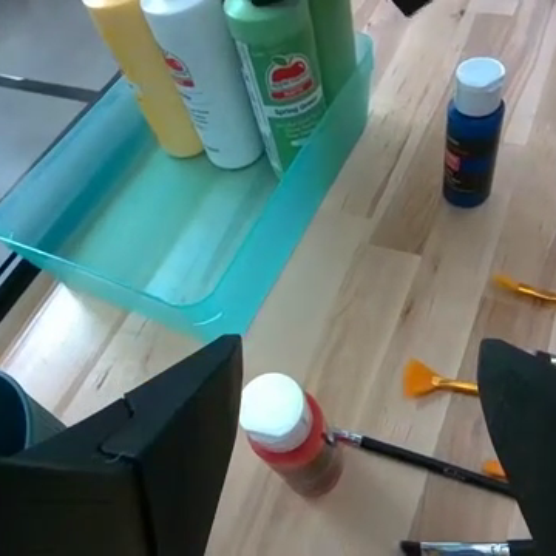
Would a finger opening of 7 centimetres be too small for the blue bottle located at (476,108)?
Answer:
nope
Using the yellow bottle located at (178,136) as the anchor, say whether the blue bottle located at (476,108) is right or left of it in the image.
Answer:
right
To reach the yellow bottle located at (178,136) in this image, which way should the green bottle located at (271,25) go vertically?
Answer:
down
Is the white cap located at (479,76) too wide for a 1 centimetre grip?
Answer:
yep
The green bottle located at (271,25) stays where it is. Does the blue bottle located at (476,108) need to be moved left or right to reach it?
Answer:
left
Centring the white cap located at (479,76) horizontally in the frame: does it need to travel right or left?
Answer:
left
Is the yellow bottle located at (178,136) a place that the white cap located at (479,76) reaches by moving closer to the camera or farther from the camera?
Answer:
farther
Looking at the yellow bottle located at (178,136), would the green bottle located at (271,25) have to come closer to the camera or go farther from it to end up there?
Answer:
farther
